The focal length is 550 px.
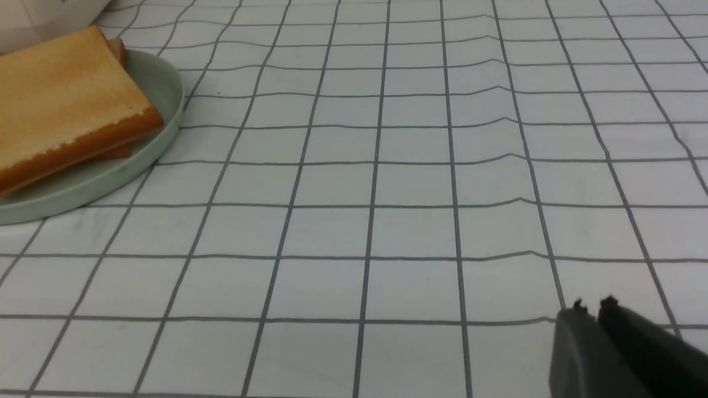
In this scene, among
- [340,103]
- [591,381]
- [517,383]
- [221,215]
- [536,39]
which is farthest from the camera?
[536,39]

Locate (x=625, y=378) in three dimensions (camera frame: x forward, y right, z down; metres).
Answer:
(0.084, 0.042, 0.028)

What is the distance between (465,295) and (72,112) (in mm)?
260

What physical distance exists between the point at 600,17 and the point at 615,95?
12.4 centimetres

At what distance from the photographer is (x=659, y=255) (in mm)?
277

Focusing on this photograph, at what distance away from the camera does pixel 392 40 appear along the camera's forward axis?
0.470 meters

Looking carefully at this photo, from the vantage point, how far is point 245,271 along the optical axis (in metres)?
0.291

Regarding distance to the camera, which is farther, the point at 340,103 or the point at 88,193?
the point at 340,103

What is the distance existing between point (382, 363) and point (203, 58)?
0.323m

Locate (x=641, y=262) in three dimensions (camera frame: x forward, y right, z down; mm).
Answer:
(273, 145, 32)

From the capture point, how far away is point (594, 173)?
32.7 cm

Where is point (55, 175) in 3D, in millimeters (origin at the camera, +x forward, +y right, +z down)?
(356, -186, -14)

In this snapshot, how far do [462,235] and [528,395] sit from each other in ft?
0.312

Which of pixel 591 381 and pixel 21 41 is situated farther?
pixel 21 41

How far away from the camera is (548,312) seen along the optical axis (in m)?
0.256

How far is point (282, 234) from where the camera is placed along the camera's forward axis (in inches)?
12.17

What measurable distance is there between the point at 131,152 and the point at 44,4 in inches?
6.36

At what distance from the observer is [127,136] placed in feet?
1.145

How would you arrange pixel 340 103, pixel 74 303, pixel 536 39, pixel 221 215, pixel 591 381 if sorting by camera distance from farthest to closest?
pixel 536 39 > pixel 340 103 > pixel 221 215 > pixel 74 303 > pixel 591 381

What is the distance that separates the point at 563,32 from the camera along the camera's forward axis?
458 mm

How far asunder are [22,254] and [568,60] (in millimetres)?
390

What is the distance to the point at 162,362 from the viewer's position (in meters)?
0.254

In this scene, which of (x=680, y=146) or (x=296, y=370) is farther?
(x=680, y=146)
